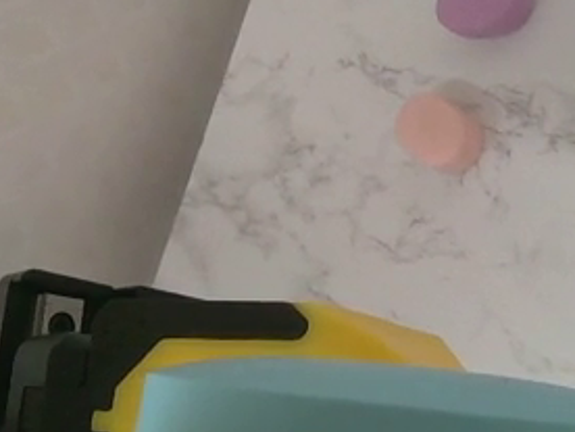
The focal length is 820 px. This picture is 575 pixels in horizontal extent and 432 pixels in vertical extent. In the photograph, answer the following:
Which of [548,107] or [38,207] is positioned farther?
[38,207]

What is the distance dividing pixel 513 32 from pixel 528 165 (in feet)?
0.294

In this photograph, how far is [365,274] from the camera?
0.556 meters

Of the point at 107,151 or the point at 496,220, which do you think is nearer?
the point at 496,220

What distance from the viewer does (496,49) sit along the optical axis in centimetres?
51.6

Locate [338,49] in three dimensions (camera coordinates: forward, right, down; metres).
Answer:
(0.626, 0.039, -0.128)

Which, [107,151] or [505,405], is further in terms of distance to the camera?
[107,151]

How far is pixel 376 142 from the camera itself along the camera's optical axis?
1.885ft

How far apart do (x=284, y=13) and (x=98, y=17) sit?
163 millimetres

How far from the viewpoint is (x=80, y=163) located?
73.4cm

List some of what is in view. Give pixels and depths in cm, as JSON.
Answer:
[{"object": "peach plastic nub", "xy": [440, 130], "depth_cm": 50.2}, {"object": "magenta-pink plastic nub", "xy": [484, 3], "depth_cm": 49.8}]

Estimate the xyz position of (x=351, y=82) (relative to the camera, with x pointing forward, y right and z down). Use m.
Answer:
(0.608, 0.047, -0.099)

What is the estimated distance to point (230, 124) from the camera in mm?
708

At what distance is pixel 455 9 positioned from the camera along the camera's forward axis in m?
0.514

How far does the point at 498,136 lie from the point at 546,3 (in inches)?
3.40

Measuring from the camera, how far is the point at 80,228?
2.462ft

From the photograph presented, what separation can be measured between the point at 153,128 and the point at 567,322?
1.493 feet

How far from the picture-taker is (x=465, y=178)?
512 millimetres
